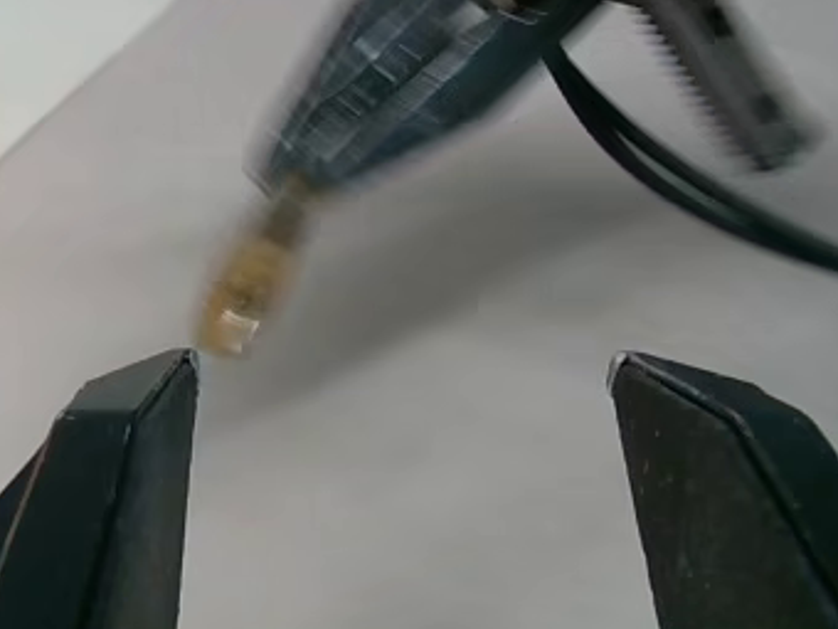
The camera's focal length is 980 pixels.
From where the picture was taken, the padlock at <247, 287> is about 149 mm away.
Measured end to end, the padlock at <247, 287> is approximately 32 mm.
